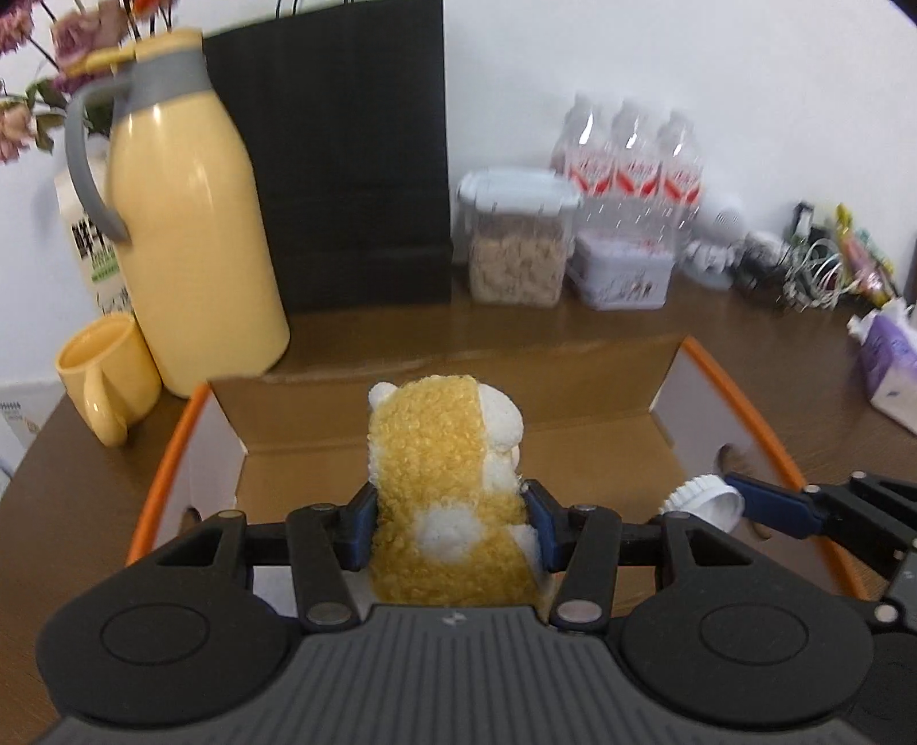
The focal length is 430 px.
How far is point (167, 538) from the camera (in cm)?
16.6
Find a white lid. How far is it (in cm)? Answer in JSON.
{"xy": [494, 189], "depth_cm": 38.0}
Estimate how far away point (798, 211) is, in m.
0.477
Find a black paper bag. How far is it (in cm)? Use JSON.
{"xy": [332, 97], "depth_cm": 32.0}
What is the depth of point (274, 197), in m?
0.376
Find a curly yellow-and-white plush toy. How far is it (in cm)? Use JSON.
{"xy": [453, 539], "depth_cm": 11.2}
